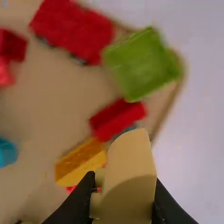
Question: The yellow block at (130,182) — depth? Tell me briefly.
Answer: Maybe 6.2 cm.

Question: Given the point at (41,43) and the green block at (142,63), return the one closer to the camera. Tell me briefly.
Answer: The closer one is the green block at (142,63).

Question: How far apart, point to point, are the point at (41,43) and the green block at (142,63)? Tell me briefly.
Answer: Best guess: 13.3 cm.

Question: what is distance of the point at (156,112) to the camera
Tell me briefly.
Answer: 22.5 cm from the camera.

